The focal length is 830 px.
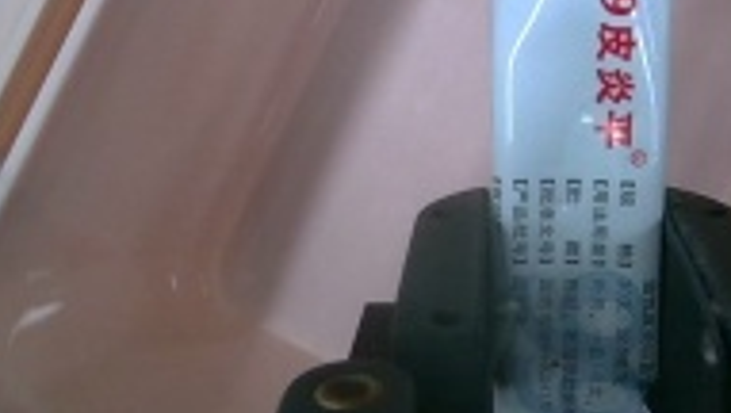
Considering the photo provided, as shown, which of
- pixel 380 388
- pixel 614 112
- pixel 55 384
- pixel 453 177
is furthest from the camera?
pixel 453 177

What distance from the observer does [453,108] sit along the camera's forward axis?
274mm

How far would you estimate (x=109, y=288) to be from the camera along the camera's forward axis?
223mm

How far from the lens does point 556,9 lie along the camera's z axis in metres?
0.090

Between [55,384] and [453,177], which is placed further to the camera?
[453,177]

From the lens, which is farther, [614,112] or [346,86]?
[346,86]

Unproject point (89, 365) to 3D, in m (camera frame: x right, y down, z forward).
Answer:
(-0.061, 0.036, 0.200)

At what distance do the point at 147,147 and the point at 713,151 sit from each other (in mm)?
174

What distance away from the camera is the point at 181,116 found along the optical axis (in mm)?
224

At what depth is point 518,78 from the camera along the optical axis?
0.093m

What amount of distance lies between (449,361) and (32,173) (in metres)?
0.116

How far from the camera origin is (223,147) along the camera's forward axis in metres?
0.270

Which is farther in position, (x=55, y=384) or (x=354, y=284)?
(x=354, y=284)

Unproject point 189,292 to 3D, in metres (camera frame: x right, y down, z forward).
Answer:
(-0.055, 0.028, 0.278)

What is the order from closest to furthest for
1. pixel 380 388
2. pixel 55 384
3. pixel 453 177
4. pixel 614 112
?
pixel 380 388, pixel 614 112, pixel 55 384, pixel 453 177

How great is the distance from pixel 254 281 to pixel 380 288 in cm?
4.2

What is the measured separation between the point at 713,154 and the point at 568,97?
19.3 centimetres

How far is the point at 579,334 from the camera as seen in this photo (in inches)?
3.72

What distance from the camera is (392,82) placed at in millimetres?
276

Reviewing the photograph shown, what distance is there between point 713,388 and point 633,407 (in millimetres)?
20

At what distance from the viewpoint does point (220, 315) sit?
0.281 m

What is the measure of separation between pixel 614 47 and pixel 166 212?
0.585 ft

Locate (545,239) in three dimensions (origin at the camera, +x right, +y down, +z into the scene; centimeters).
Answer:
(2.1, 0.4, 9.5)
